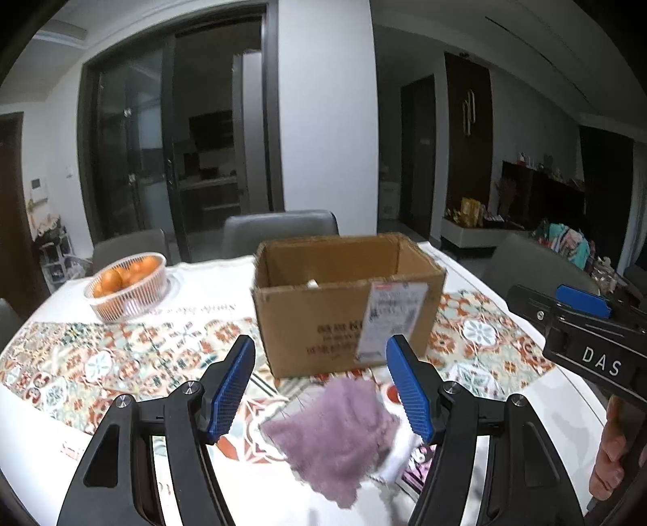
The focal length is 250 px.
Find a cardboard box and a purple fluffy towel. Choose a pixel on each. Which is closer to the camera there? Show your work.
Cardboard box: at (380, 287), depth ~ 27.0 cm
Purple fluffy towel: at (335, 441), depth ~ 20.2 cm
Comparison: 20.2 < 27.0
Answer: purple fluffy towel
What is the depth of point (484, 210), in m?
2.311
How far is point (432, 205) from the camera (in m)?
2.657
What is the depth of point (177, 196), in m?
1.398
